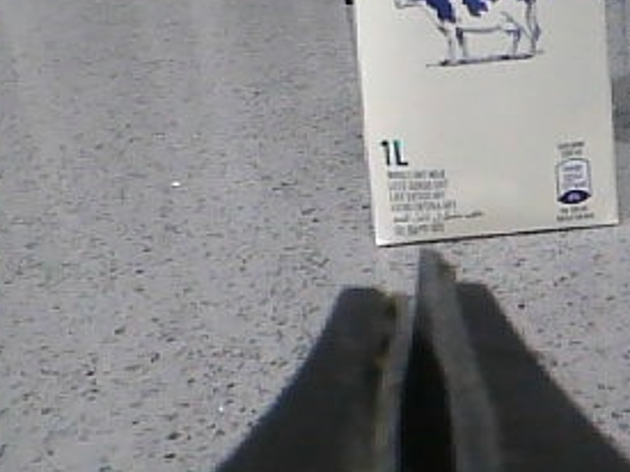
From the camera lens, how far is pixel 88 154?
1.469 ft

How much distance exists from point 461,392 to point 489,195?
0.789 ft

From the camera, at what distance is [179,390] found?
0.293m

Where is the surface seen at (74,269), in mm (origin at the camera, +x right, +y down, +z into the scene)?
(-74, 10, 362)

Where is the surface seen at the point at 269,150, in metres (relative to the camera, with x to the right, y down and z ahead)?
(-0.017, -0.032, 0.426)

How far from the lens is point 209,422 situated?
28.0 centimetres

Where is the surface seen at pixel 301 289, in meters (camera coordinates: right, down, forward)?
(-0.004, 0.015, 0.330)

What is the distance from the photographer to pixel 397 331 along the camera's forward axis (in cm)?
10.6

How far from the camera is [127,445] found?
10.89 inches

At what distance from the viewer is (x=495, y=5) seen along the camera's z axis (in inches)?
11.84

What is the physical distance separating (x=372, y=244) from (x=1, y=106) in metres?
0.236

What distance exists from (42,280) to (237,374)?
0.091 metres

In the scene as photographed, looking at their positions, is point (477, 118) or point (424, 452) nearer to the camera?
point (424, 452)

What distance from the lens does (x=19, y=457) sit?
27.9 cm

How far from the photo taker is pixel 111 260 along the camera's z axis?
0.363 m

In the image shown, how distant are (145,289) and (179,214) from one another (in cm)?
5.0

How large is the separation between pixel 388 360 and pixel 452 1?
216 mm

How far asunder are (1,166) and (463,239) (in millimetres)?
199

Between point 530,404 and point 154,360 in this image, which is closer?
point 530,404

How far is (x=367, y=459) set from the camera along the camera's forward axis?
0.273 ft
